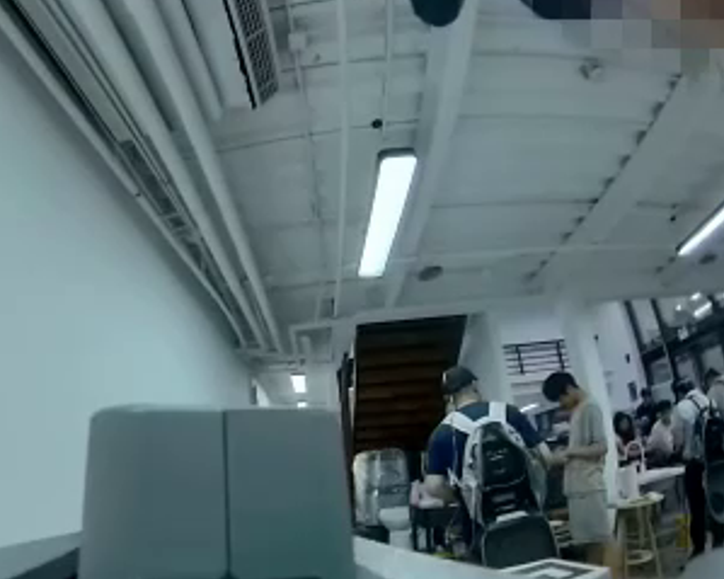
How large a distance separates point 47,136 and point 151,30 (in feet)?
1.86

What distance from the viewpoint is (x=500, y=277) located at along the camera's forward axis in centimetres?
401.8

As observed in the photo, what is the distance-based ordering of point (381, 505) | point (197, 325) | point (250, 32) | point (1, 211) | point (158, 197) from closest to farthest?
1. point (1, 211)
2. point (250, 32)
3. point (158, 197)
4. point (197, 325)
5. point (381, 505)

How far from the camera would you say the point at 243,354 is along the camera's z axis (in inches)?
153.95

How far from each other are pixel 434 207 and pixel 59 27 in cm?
249.5

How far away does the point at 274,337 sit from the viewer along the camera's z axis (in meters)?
3.72

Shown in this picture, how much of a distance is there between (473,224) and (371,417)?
298.3 centimetres

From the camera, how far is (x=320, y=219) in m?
2.71

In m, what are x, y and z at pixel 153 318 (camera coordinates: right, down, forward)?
(-1.127, 0.141, 1.788)

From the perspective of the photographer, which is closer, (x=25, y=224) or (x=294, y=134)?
(x=25, y=224)

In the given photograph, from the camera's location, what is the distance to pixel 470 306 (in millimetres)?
4109

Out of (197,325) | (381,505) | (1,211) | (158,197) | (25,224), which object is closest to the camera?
(1,211)

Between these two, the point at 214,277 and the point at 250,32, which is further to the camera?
the point at 214,277

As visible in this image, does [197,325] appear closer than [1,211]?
No

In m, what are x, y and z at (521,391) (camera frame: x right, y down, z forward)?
(2.040, 1.183, 4.705)

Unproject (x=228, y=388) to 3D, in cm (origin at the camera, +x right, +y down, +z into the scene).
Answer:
(-121.6, 94.3, 322.6)

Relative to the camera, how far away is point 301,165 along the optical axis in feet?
7.36

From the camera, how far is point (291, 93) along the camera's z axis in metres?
1.81

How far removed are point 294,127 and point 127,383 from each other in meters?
1.63

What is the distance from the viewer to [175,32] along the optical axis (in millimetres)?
1126

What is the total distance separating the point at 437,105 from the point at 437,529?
10.716ft

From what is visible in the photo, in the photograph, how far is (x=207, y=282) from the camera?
250.2 cm

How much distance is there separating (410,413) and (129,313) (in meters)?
4.25
